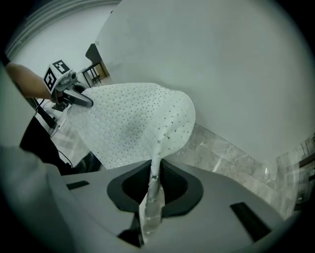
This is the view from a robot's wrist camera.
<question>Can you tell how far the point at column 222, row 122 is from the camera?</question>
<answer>Approximately 24.8 cm.</answer>
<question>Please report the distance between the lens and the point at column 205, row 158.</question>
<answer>Estimated at 26.6 cm.</answer>
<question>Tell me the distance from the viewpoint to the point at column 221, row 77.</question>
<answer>Roughly 15.0 cm from the viewpoint.</answer>
